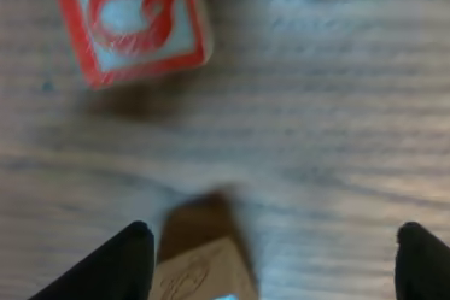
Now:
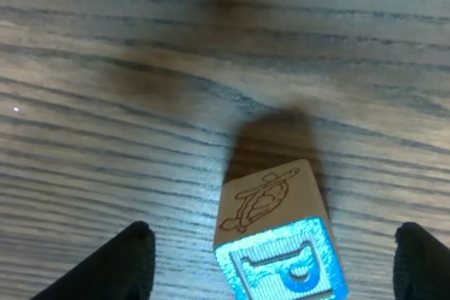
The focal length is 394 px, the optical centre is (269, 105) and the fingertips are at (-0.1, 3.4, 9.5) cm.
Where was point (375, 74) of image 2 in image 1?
[282, 158]
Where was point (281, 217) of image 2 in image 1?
[200, 298]
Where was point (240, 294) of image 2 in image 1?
out of view
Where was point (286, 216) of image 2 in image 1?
[204, 298]
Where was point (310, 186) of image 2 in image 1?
[230, 264]
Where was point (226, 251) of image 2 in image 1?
out of view
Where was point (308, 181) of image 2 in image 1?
[227, 260]
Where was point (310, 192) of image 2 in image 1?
[228, 271]
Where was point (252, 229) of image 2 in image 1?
out of view
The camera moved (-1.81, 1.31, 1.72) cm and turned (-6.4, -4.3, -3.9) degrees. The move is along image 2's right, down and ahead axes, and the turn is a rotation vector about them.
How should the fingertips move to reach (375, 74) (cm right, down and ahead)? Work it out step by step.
Same point in image 1: (282, 158)
Lens distortion: small
Without the rotation = (282, 158) rotated by (6.4, 4.3, 3.9) degrees = (309, 116)
Disparity in x = 309 − 375 = -66 px
Pixels from centre = 309 − 269 = 40 px
Depth = (focal length × move right − pixels from centre × move ahead) / disparity = (394 × (-1.81) − 40 × 1.72) / (-66) = (-713.14 − 68.8) / (-66) = -781.94 / (-66) = 11.8 cm
Right of the camera = (x − centre x) × depth / focal length = (375 − 269) × 11.8 / 394 = 3.2 cm
Down from the camera = (y − centre y) × depth / focal length = (74 − 105) × 11.8 / 394 = -0.9 cm
Offset = (right, down, depth) − fingertips = (3.2, -0.9, 11.8) − (-0.1, 3.4, 9.5) = (3.3, -4.3, 2.3) cm
Is that point where the fingertips would close? no
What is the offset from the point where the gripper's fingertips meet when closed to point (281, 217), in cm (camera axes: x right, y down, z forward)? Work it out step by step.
Same point in image 1: (200, 298)
Lens distortion: small
Without the rotation = (200, 298) rotated by (6.4, 4.3, 3.9) degrees = (222, 241)
Disparity in x = 222 − 281 = -59 px
Pixels from centre = 222 − 269 = -47 px
Depth = (focal length × move right − pixels from centre × move ahead) / disparity = (394 × (-1.81) − (-47) × 1.72) / (-59) = (-713.14 − (-80.84)) / (-59) = -632.3 / (-59) = 10.7 cm
Right of the camera = (x − centre x) × depth / focal length = (281 − 269) × 10.7 / 394 = 0.3 cm
Down from the camera = (y − centre y) × depth / focal length = (217 − 105) × 10.7 / 394 = 3.0 cm
Offset = (right, down, depth) − fingertips = (0.3, 3.0, 10.7) − (-0.1, 3.4, 9.5) = (0.4, -0.4, 1.2) cm
Is that point where the fingertips would close? maybe
